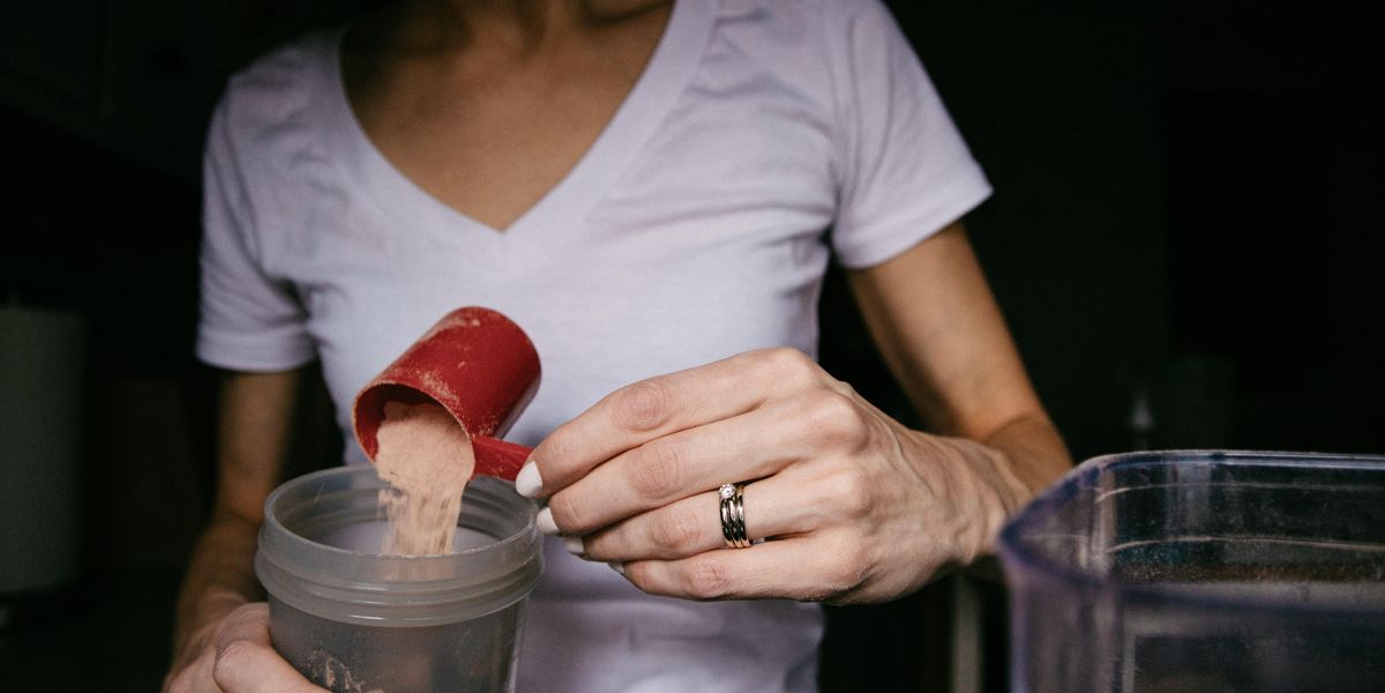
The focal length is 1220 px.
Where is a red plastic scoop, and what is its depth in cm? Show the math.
Position in the image: (462, 384)
Endpoints: (356, 401), (538, 372)
Size in the image = sqrt((538 - 356)**2 + (401 - 372)**2) = 184 px
Real size ~ 6.5 cm
Depth = focal length * real size / size in the image = 1220 * 6.5 / 184 = 43.1 cm
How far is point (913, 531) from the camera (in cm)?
41.8
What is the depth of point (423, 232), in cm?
56.2
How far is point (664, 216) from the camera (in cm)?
56.6
